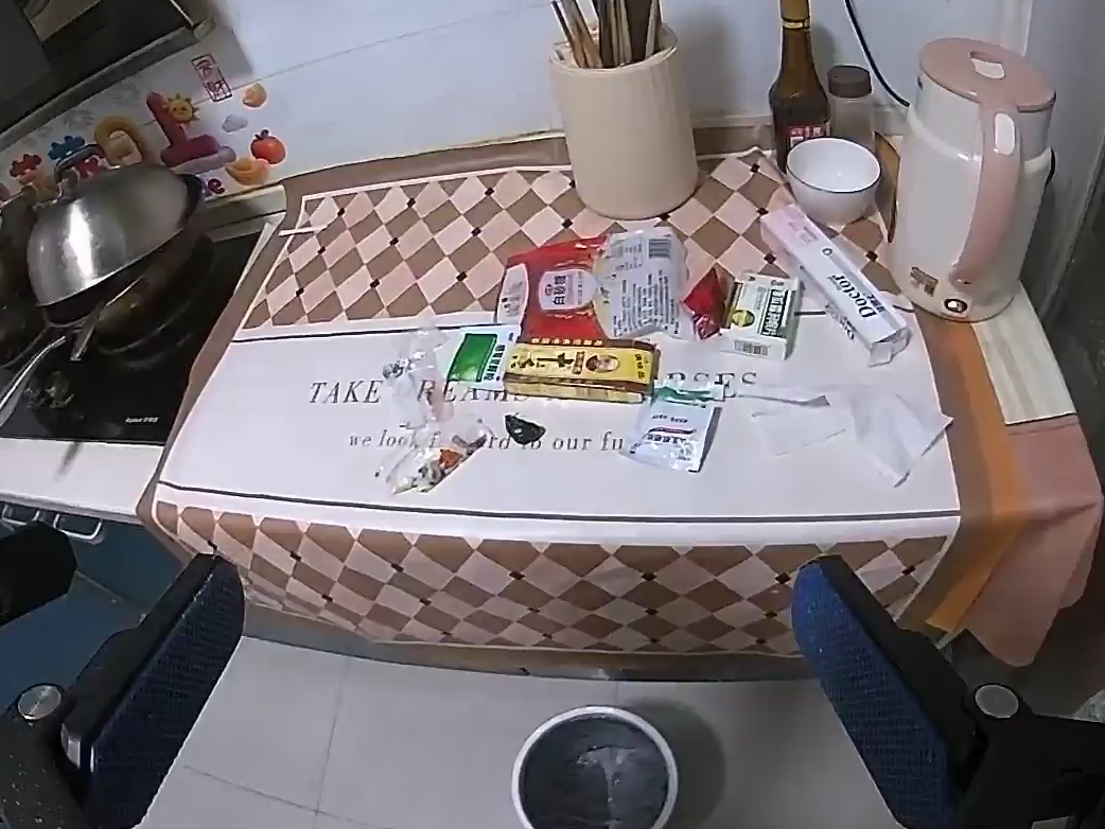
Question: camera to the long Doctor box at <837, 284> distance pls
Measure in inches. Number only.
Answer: 23.8

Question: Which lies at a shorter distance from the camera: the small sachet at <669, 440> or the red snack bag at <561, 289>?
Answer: small sachet

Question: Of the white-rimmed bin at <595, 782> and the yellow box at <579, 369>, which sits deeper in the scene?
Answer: white-rimmed bin

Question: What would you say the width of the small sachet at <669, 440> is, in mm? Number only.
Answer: 69

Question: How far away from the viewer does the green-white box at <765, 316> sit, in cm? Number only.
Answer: 62.6

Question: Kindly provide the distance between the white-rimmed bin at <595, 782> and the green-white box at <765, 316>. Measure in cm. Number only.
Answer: 88.2

